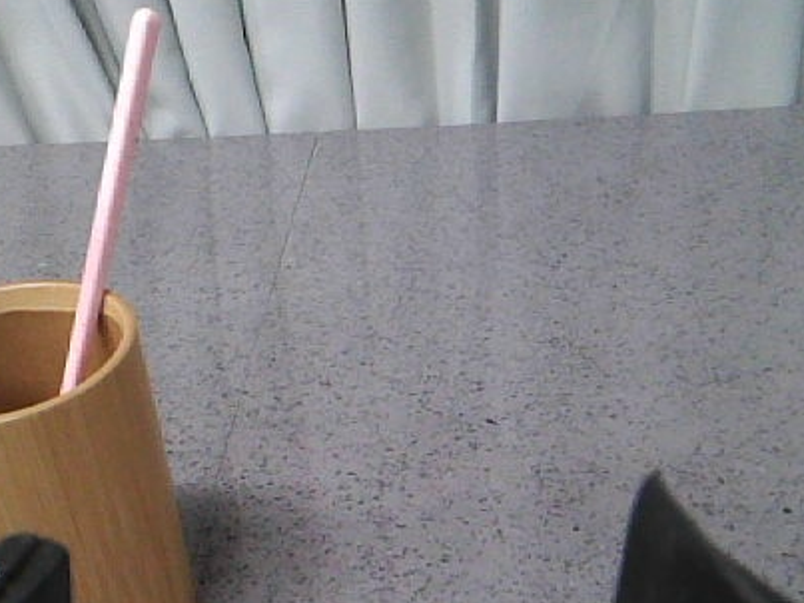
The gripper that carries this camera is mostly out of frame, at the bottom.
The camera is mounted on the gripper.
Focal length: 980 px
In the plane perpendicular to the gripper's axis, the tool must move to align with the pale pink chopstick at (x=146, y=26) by 5.9 cm to the left and 5.1 cm up.
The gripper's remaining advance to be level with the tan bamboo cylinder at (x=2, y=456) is 15.2 cm.
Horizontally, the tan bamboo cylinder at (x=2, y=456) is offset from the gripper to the left.
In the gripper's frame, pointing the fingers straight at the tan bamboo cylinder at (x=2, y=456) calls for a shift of 9.4 cm to the left and 6.2 cm down.
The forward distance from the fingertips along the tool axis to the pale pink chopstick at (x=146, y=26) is 22.6 cm.
